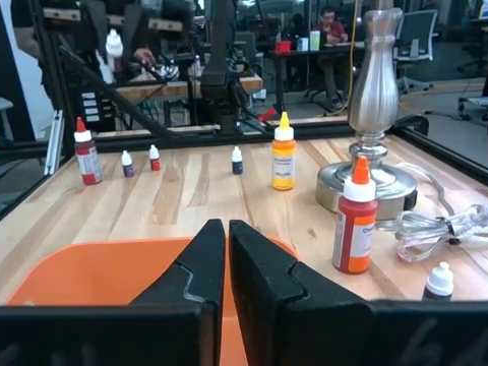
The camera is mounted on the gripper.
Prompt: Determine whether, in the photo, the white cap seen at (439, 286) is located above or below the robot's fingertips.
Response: Below

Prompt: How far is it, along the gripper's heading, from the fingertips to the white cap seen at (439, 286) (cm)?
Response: About 12.6 centimeters

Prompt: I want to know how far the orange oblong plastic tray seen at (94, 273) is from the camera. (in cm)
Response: About 28.2 centimeters

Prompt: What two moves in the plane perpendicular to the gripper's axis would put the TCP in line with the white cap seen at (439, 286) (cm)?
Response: 18.6 centimeters to the right / 11.9 centimeters down

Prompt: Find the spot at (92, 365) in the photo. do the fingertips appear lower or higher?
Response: Higher

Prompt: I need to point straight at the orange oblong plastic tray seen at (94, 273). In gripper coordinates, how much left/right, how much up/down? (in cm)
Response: 10.1 centimeters to the left / 11.7 centimeters down

